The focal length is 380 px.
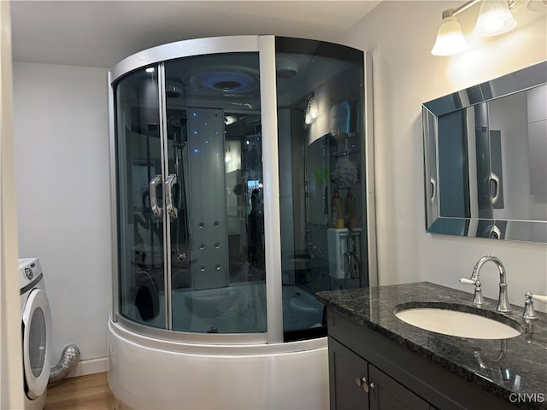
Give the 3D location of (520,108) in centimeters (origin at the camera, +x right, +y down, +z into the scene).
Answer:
(86, -34, 131)

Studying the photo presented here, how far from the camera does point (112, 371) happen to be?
7.46 ft

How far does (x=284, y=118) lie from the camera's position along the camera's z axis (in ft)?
6.53

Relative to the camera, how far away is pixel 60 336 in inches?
110

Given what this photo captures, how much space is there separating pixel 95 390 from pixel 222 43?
2.43 m

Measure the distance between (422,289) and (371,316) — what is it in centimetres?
47

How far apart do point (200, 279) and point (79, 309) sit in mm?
1231

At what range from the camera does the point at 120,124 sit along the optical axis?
234 centimetres

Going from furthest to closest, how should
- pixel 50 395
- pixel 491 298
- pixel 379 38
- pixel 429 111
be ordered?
pixel 50 395
pixel 379 38
pixel 429 111
pixel 491 298

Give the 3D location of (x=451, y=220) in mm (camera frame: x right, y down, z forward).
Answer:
(767, 68, 1618)

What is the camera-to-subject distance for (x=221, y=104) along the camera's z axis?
82.7 inches

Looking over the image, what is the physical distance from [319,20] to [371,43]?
1.10 ft

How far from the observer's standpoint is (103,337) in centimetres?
289

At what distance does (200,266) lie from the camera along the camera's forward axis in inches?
87.2

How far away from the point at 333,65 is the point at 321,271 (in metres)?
1.15

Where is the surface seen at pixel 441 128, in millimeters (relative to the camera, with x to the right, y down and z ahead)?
(739, -336, 1654)

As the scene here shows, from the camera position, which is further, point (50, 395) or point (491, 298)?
point (50, 395)

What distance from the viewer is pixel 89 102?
9.25ft

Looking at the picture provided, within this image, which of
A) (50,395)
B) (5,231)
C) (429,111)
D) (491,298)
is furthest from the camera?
(50,395)

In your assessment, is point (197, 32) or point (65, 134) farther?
point (65, 134)

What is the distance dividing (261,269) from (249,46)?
3.82ft

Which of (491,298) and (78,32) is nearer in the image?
(491,298)

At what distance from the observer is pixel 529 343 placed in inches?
39.6
